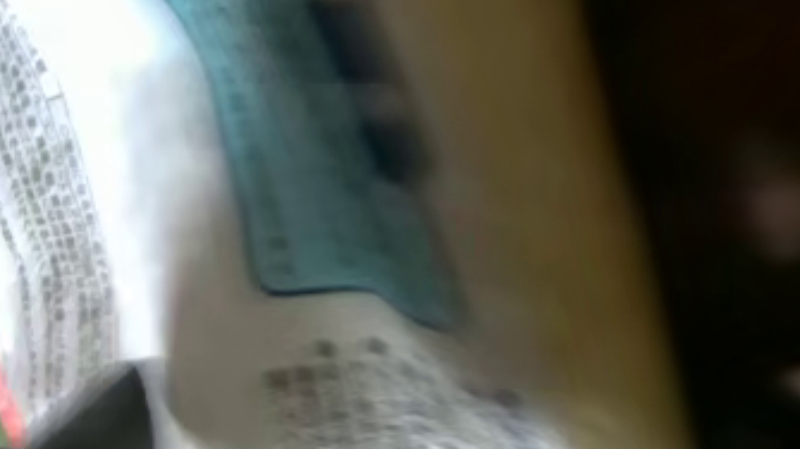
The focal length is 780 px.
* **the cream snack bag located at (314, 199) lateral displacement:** 0.9 centimeters to the left
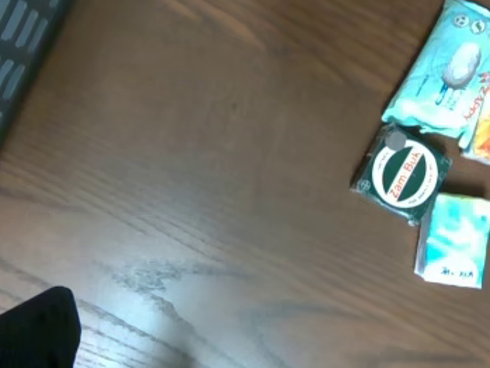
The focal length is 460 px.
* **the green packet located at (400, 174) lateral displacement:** 8.8 centimeters to the right
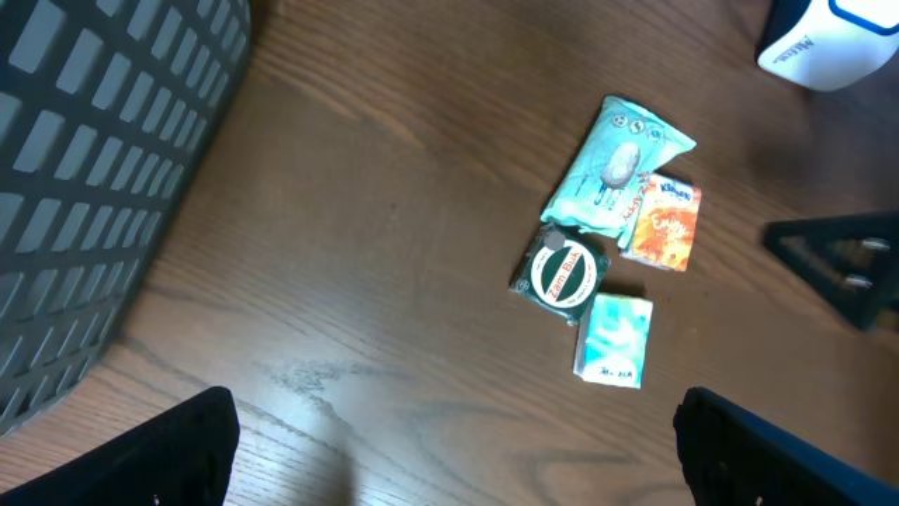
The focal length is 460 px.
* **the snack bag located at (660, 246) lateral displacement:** 17.4 centimeters to the right
